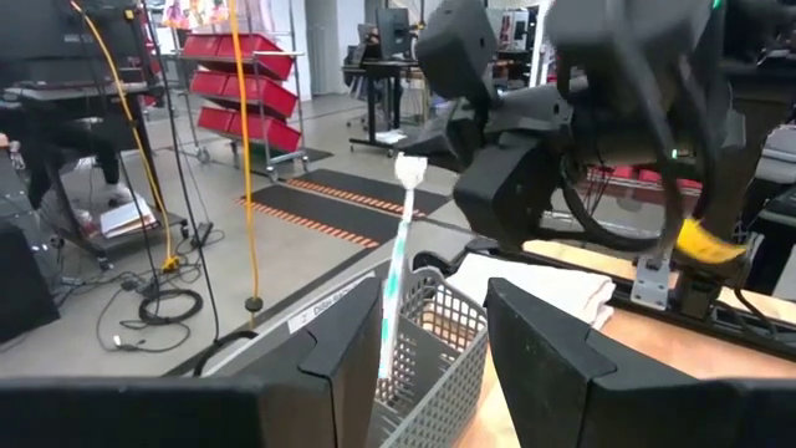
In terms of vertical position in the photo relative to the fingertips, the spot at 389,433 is further down.
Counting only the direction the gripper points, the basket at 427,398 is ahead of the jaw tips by 174 mm.
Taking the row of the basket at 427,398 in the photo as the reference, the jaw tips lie above it.
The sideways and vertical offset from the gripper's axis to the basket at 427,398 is 11 mm to the right and 196 mm down.
